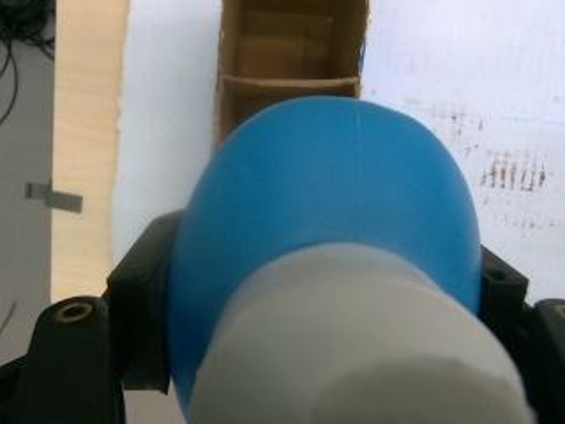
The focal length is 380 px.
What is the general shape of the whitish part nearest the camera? Round, like a cylinder
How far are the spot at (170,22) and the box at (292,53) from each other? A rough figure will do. 14 centimeters
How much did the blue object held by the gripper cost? I can't tell its price from the photo.
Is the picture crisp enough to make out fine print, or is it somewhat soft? The picture is somewhat soft, with little fine detail visible.
